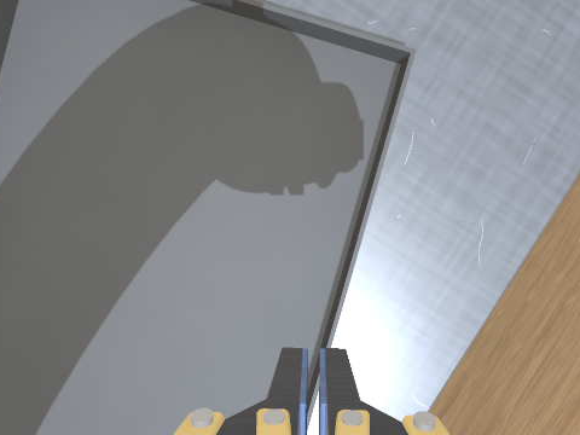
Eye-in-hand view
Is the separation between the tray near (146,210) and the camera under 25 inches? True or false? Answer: True.
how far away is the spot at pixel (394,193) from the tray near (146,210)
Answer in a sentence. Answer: The distance of the tray near (146,210) from the spot at pixel (394,193) is about 5.8 inches.
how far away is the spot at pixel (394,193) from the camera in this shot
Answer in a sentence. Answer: The distance between the camera and the spot at pixel (394,193) comes out to 11.2 inches.
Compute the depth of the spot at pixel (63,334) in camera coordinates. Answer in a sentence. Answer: Looking through the camera, the spot at pixel (63,334) is about 11.2 inches away.
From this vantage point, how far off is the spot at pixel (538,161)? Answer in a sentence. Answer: In this image, the depth of the spot at pixel (538,161) is roughly 11.1 inches.
